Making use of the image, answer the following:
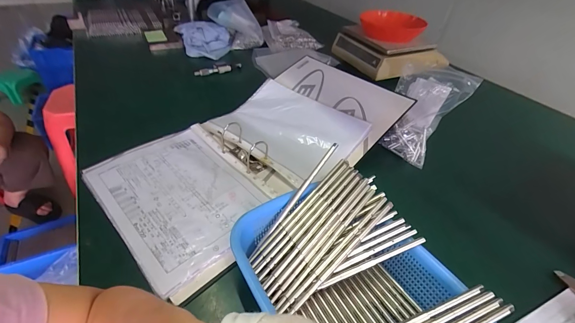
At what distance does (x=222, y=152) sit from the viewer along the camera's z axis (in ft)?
1.863

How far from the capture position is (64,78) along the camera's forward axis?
4.342ft

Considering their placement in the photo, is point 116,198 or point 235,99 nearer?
point 116,198

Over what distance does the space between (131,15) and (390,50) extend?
0.874 meters

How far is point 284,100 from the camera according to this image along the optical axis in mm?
691

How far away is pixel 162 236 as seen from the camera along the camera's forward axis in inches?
16.32

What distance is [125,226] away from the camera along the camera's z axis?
423mm

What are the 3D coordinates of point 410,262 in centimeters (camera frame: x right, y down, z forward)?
(16.4, 13.6, 38.0)

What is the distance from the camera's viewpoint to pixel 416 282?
1.251 feet

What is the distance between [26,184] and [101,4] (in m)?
0.714

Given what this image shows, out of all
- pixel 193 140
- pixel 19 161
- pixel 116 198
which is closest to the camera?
pixel 116 198

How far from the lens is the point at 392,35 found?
0.873m

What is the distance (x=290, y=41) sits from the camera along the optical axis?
3.212ft

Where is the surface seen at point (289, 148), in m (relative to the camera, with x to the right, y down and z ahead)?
(0.005, -0.026, 0.585)

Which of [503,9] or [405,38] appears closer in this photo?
[405,38]

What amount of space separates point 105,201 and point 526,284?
66.0 cm

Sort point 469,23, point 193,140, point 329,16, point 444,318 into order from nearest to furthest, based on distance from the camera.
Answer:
point 444,318, point 193,140, point 329,16, point 469,23

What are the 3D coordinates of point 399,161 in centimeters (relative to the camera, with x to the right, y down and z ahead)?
(24.4, 0.1, 61.5)

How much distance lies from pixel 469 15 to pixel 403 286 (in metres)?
1.640

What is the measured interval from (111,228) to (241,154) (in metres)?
0.249

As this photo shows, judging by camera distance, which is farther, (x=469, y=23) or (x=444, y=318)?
(x=469, y=23)

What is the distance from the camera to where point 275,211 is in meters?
0.412

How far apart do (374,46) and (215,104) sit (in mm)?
534
